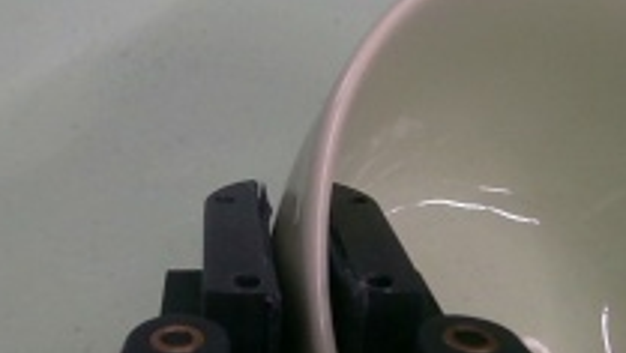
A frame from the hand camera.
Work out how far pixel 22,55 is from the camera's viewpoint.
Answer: Around 13.4 cm.
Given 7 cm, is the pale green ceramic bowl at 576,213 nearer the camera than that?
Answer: nope
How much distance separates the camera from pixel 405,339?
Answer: About 7.5 cm.
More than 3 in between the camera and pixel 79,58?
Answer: yep
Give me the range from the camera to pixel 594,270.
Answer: Depth: 15.3 cm.
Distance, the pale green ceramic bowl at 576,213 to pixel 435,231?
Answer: They're about 3.0 cm apart.
